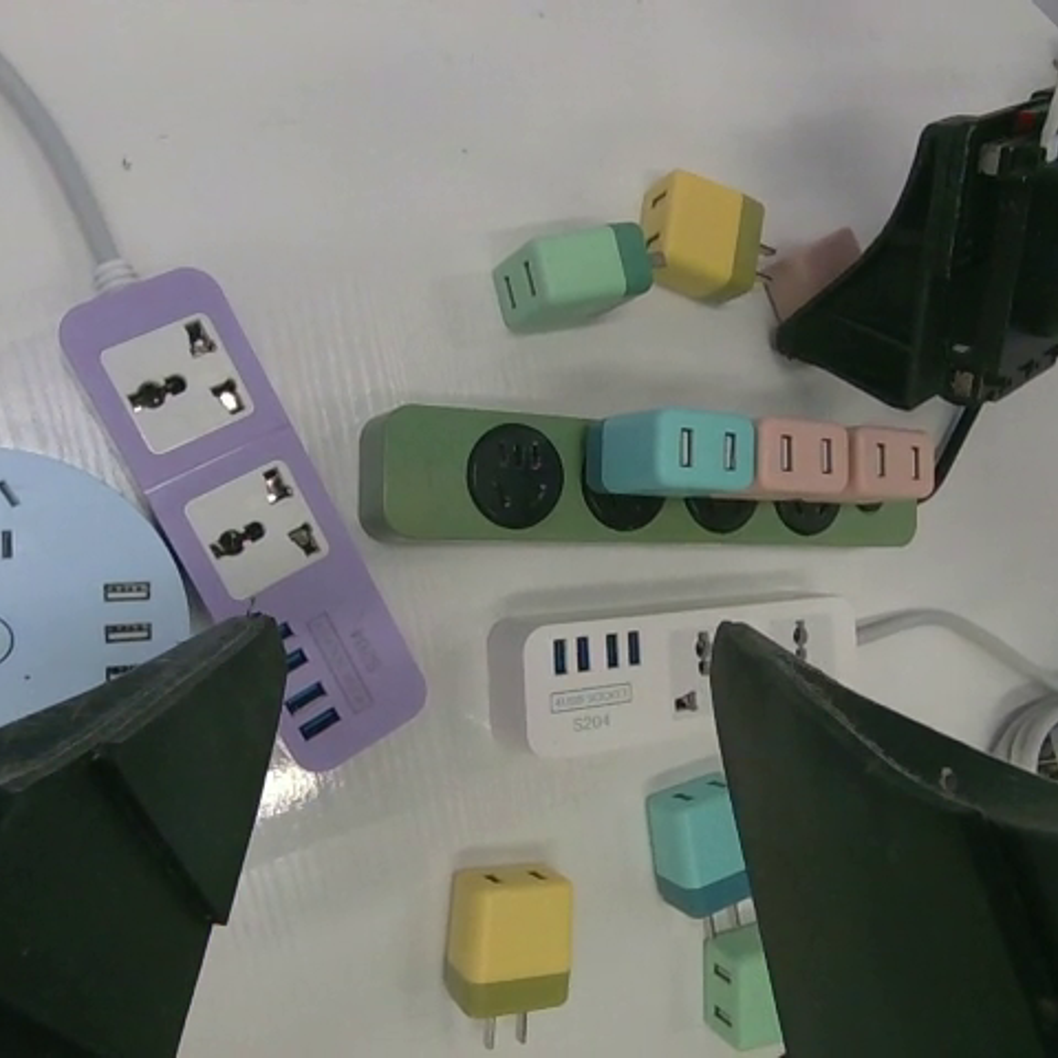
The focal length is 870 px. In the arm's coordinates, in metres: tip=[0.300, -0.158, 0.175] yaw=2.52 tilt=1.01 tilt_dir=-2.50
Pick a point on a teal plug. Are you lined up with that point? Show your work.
Teal plug: at (571, 276)
Where the gripper would land if it went straight down: (325, 605)
Gap right in the image ≈ 0.081 m
Gap up in the image ≈ 0.113 m
Image right, in the arm's axes = (cos(yaw), sin(yaw)) = (cos(2.52), sin(2.52)) = (-0.813, 0.582)
Image up, in the arm's axes = (-sin(yaw), cos(yaw)) = (-0.582, -0.813)
Move = gap right × image right + gap up × image up = 0.081 × (-0.813, 0.582) + 0.113 × (-0.582, -0.813) = (-0.132, -0.045) m
Target = tip + move = (0.300, -0.158) + (-0.132, -0.045) = (0.168, -0.203) m
Distance to move = √((-0.132)² + (-0.045)²) = 0.139 m
Lined up (within 0.02 m)? 0.139 ≥ 0.02, so no
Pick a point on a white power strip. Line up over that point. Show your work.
White power strip: at (587, 684)
Where the gripper would land if it went straight down: (325, 605)
Gap right in the image ≈ 0.095 m
Gap up in the image ≈ -0.029 m
Image right, in the arm's axes = (cos(yaw), sin(yaw)) = (cos(2.52), sin(2.52)) = (-0.813, 0.582)
Image up, in the arm's axes = (-sin(yaw), cos(yaw)) = (-0.582, -0.813)
Move = gap right × image right + gap up × image up = 0.095 × (-0.813, 0.582) + (-0.029) × (-0.582, -0.813) = (-0.060, 0.079) m
Target = tip + move = (0.300, -0.158) + (-0.060, 0.079) = (0.240, -0.079) m
Distance to move = √((-0.060)² + 0.079²) = 0.099 m
Lined up before moving (within 0.02 m)? 0.099 ≥ 0.02, so no
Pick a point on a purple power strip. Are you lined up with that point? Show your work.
Purple power strip: at (210, 446)
Where the gripper would land if it went straight down: (325, 605)
Gap right in the image ≈ -0.036 m
Gap up in the image ≈ 0.047 m
Image right, in the arm's axes = (cos(yaw), sin(yaw)) = (cos(2.52), sin(2.52)) = (-0.813, 0.582)
Image up, in the arm's axes = (-sin(yaw), cos(yaw)) = (-0.582, -0.813)
Move = gap right × image right + gap up × image up = -0.036 × (-0.813, 0.582) + 0.047 × (-0.582, -0.813) = (0.002, -0.059) m
Target = tip + move = (0.300, -0.158) + (0.002, -0.059) = (0.302, -0.217) m
Distance to move = √(0.002² + (-0.059)²) = 0.059 m
Lined up (within 0.02 m)? 0.059 ≥ 0.02, so no
